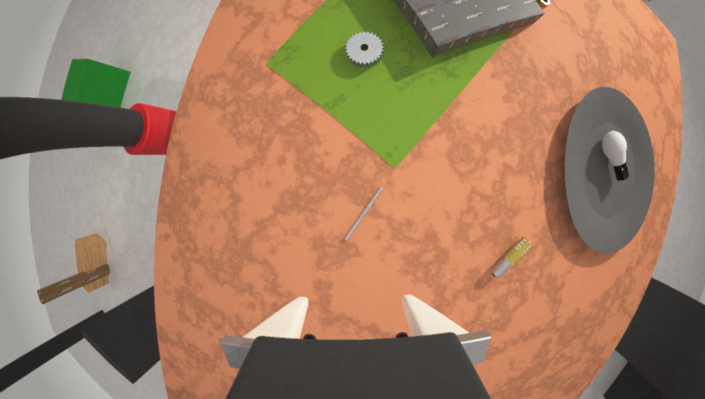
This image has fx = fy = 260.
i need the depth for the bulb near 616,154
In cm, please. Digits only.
24.0

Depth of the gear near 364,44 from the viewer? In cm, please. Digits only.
28.6

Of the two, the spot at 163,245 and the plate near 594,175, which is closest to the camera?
plate near 594,175

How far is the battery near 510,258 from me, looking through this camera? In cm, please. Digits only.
29.7

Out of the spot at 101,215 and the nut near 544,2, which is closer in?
nut near 544,2

